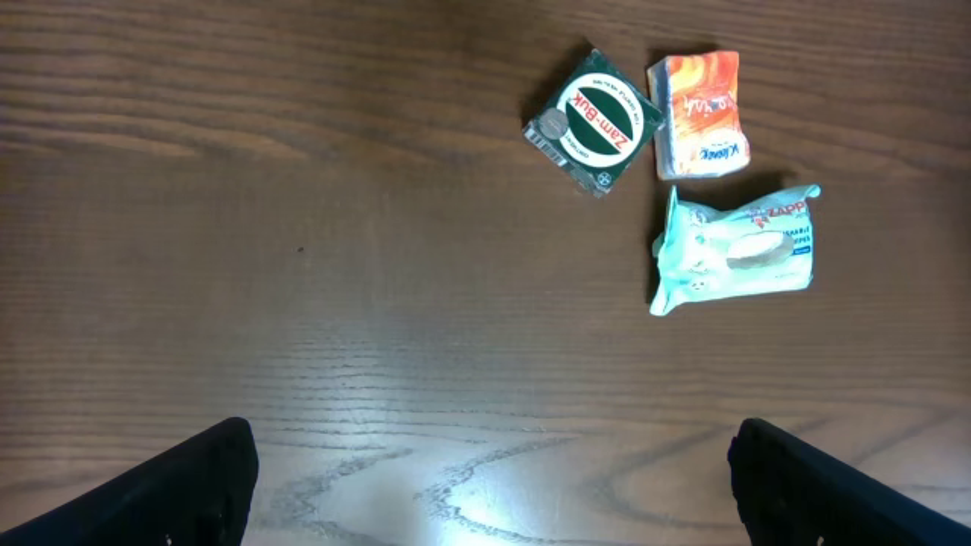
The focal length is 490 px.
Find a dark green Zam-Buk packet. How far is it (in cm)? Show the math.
Pixel: (598, 122)
Edge pixels: (560, 166), (632, 85)
Span in pixels = √((632 − 560)² + (166 − 85)²) = 108 px
True span ≈ 6.7 cm
Distance from the camera = focal length × true span ÷ span in pixels = 490 × 6.7 ÷ 108 = 30.4 cm
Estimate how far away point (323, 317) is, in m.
0.302
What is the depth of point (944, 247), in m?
0.368
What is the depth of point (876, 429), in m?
0.369
